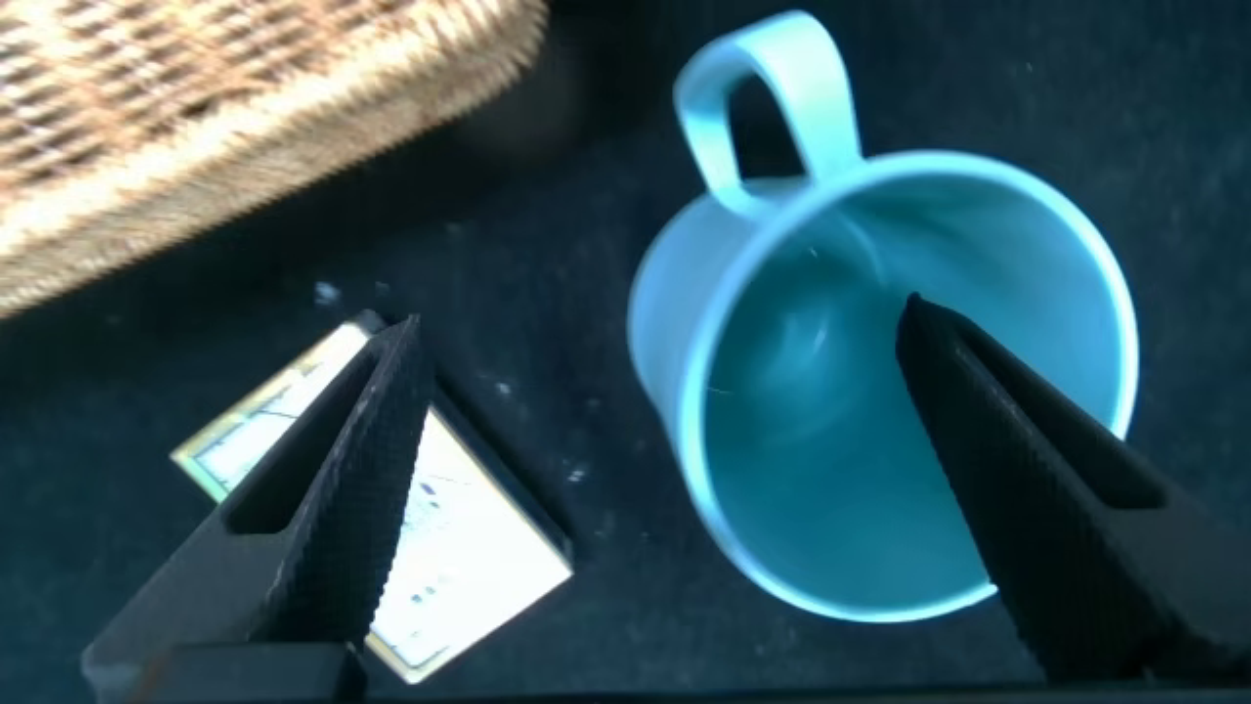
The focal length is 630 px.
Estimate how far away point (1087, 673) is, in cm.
7.3
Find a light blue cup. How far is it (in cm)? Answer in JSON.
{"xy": [784, 266], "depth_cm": 18.2}
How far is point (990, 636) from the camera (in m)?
0.232
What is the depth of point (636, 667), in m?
0.216
